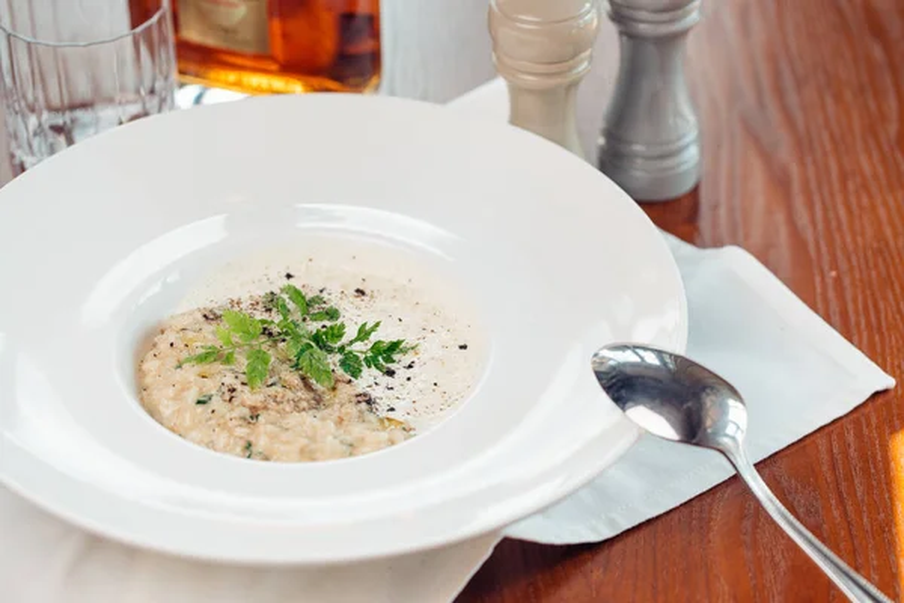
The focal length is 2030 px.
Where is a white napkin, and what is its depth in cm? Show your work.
Position in the image: (737, 350)
Opposite edges: (601, 540), (773, 278)
Apparent size = √((773 − 601)² + (540 − 278)²) = 313 px
Actual size ≈ 12.6 cm
Distance = focal length × actual size / apparent size = 2030 × 12.6 / 313 = 81.7 cm
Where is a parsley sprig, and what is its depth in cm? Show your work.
Position in the image: (297, 339)
Opposite edges: (186, 358), (412, 345)
Apparent size = √((412 − 186)² + (358 − 345)²) = 226 px
Actual size ≈ 8.7 cm
Distance = focal length × actual size / apparent size = 2030 × 8.7 / 226 = 78.1 cm
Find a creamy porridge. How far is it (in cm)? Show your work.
Position in the image: (311, 355)
Opposite edges: (139, 379), (476, 333)
Apparent size = √((476 − 139)² + (379 − 333)²) = 340 px
Actual size ≈ 13.0 cm
Distance = focal length × actual size / apparent size = 2030 × 13.0 / 340 = 77.6 cm
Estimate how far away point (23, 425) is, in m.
0.71
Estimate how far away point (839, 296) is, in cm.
87.4
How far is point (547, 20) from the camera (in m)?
0.85
